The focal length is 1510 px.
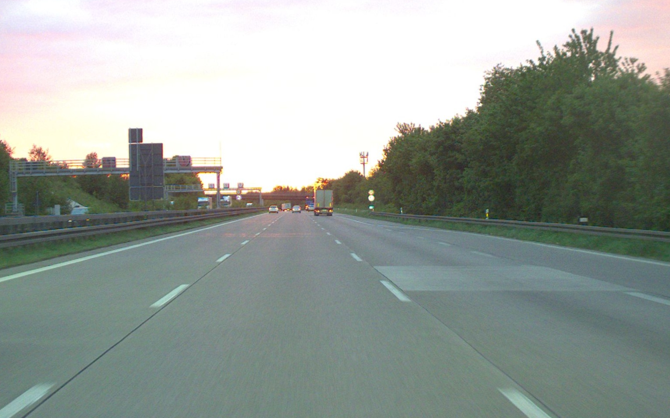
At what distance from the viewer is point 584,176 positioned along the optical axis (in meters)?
73.1

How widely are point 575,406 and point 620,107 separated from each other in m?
59.0

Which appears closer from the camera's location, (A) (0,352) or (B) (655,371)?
(B) (655,371)

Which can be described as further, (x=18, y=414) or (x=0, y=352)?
(x=0, y=352)

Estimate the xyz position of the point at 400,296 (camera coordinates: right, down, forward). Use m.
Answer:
(1.04, 1.38, 23.83)

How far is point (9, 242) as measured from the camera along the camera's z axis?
117ft

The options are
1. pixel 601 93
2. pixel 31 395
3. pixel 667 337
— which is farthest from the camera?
pixel 601 93

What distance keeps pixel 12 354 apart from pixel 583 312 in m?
8.85

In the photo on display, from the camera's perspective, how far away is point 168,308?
2087cm

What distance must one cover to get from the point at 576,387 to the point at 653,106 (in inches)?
2008

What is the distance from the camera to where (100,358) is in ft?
47.3

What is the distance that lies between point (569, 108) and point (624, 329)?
62.7 m

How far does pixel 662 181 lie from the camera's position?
210 feet

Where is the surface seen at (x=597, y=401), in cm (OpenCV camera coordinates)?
(201, 146, 1152)

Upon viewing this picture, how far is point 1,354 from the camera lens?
14.5 meters

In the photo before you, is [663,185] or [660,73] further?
[660,73]

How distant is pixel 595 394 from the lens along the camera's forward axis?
39.3ft

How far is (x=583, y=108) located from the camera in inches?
2813

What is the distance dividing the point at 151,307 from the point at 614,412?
10990 millimetres

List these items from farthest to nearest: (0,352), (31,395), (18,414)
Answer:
(0,352), (31,395), (18,414)

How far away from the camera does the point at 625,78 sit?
71451 mm

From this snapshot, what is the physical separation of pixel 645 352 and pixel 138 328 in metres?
5.80

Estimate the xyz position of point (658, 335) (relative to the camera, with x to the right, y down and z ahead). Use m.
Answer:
(3.68, 1.44, 17.19)
